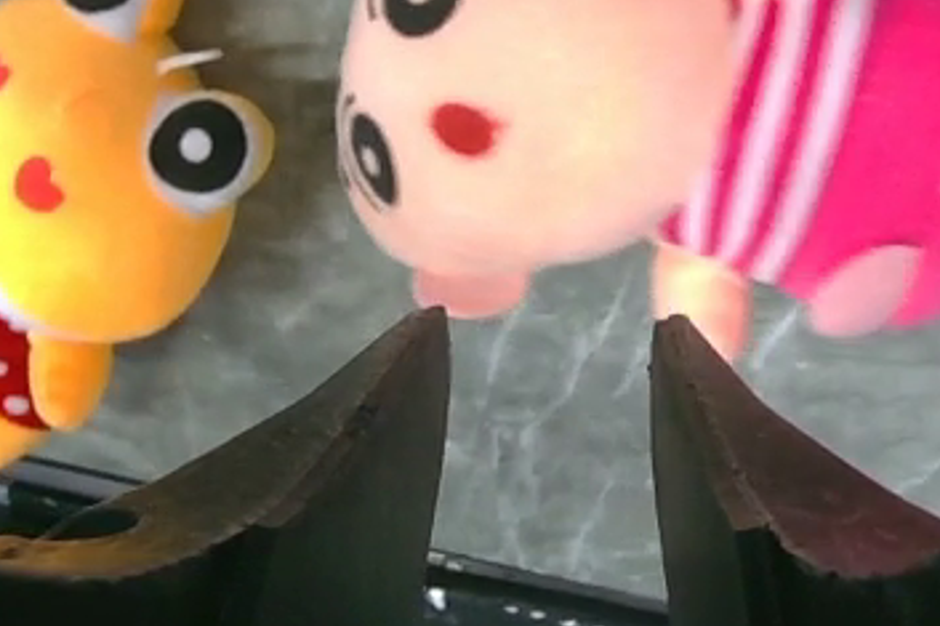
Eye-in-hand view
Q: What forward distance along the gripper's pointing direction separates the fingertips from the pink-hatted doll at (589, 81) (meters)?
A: 0.086 meters
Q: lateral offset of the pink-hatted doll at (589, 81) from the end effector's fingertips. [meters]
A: right 0.006 meters
